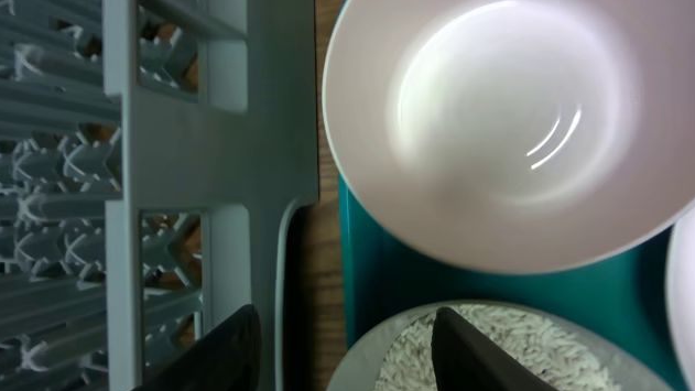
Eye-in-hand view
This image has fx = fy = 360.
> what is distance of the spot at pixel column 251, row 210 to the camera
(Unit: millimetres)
approx. 143 millimetres
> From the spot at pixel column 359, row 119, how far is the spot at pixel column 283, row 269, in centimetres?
approx. 7.2 centimetres
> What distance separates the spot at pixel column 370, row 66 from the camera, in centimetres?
approx. 14.5 centimetres
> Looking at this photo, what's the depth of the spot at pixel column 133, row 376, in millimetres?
approx. 96 millimetres
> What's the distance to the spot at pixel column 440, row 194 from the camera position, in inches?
approx. 5.9 inches
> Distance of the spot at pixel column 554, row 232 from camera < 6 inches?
yes
